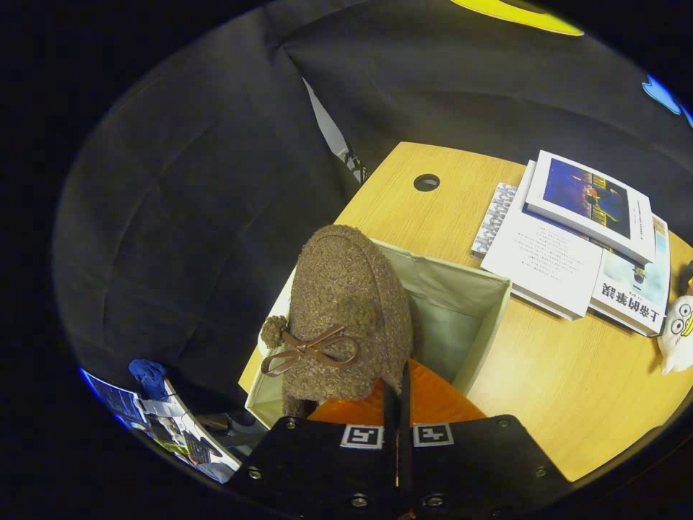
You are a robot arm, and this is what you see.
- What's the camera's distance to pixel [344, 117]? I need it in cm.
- Pixel [344, 117] sits about 64.4 centimeters away.
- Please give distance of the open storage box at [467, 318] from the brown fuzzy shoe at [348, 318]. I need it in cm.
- Roughly 27.1 centimeters in a straight line.
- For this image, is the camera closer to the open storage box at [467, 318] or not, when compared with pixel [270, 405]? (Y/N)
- N
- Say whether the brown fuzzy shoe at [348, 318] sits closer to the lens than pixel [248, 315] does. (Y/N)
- Y
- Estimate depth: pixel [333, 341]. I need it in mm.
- Roughly 110 millimeters.
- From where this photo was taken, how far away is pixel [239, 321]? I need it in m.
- Approximately 0.859 meters.
